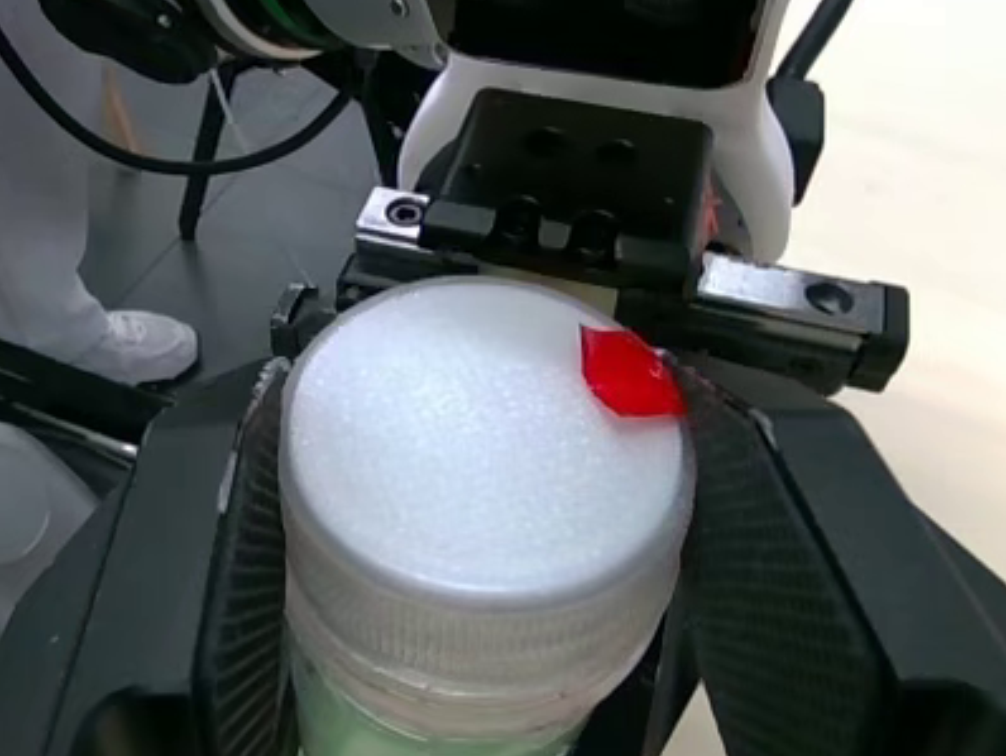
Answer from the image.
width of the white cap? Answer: around 1.3 in
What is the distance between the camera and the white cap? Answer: around 3.2 in
